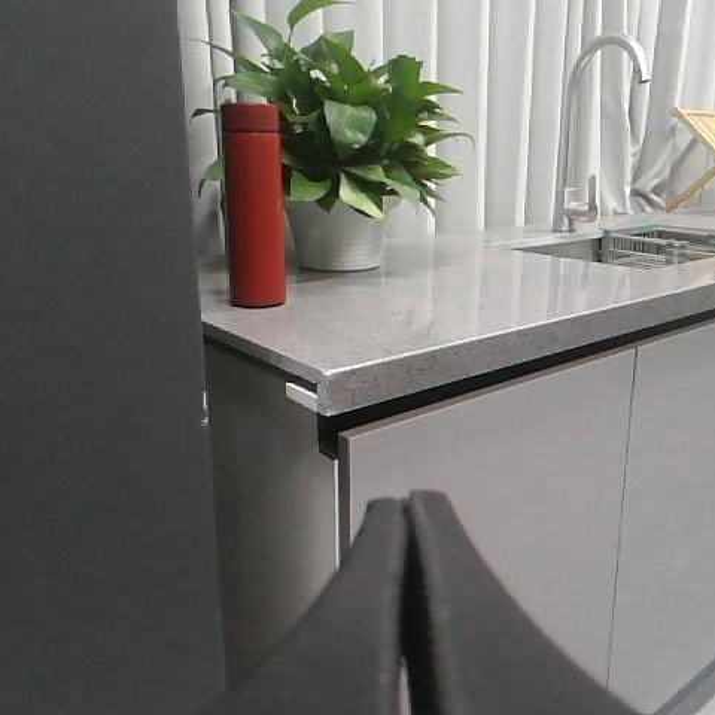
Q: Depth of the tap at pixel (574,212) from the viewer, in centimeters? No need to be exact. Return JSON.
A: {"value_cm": 172}
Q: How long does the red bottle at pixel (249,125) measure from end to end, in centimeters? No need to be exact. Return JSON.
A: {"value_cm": 25}
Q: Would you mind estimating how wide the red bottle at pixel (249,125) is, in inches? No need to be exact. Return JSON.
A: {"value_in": 3}
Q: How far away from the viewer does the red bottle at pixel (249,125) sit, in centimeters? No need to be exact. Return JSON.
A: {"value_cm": 87}
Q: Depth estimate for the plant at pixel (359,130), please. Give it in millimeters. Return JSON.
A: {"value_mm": 1055}
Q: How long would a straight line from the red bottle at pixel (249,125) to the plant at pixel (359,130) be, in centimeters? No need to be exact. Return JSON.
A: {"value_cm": 23}
